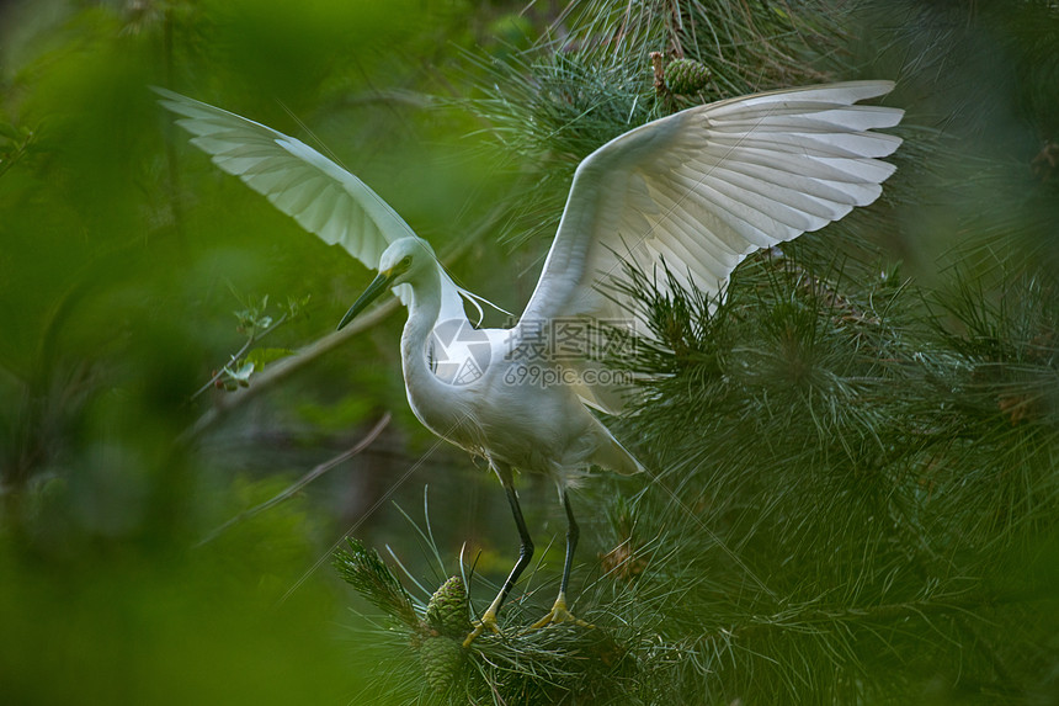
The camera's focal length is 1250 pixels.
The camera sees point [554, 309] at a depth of 135.9cm.
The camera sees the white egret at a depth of 131.3cm.
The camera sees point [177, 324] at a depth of 59.0cm.
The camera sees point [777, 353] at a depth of 106.1cm.
